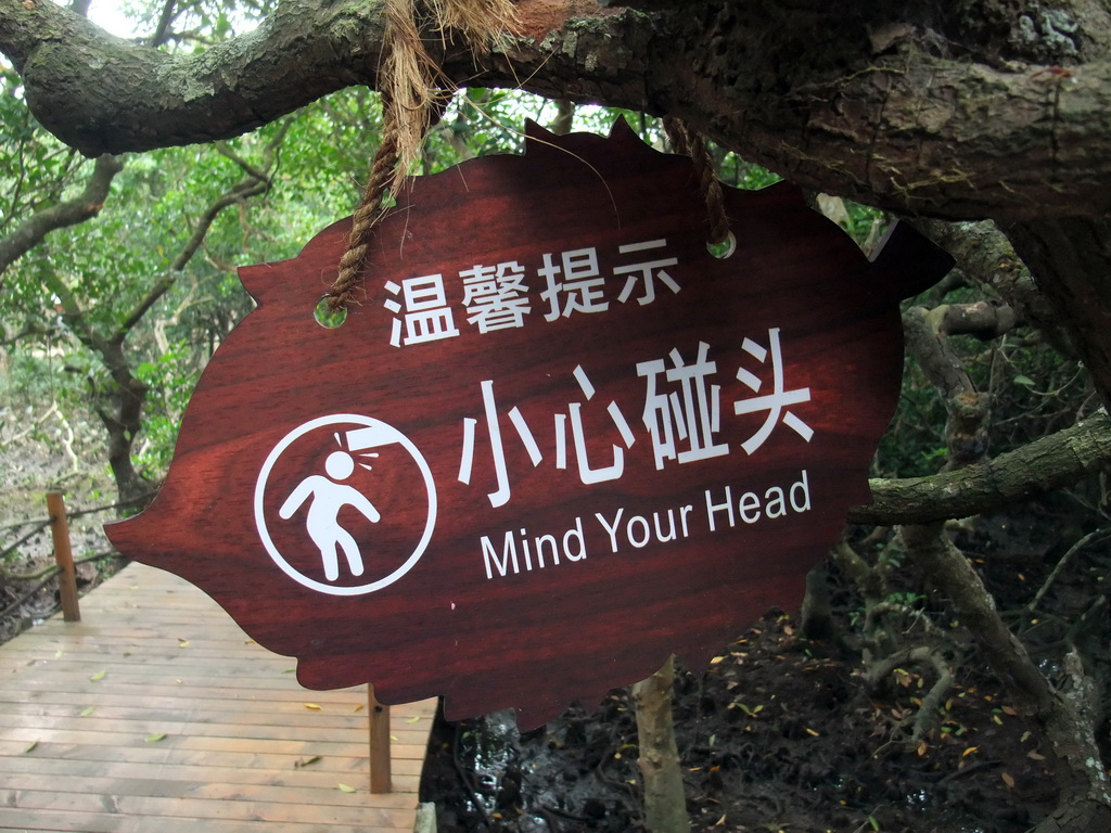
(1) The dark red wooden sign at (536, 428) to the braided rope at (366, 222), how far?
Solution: 0.142 m
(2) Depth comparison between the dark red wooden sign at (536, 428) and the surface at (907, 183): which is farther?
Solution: the dark red wooden sign at (536, 428)
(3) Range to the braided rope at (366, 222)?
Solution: 0.733 m
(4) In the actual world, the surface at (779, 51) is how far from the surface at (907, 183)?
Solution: 0.088 m
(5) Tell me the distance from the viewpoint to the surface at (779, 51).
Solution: 0.662 m
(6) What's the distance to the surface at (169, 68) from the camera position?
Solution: 0.808 m
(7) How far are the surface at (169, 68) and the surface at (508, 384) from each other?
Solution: 0.276 m
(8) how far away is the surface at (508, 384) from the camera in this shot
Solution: 0.753 m
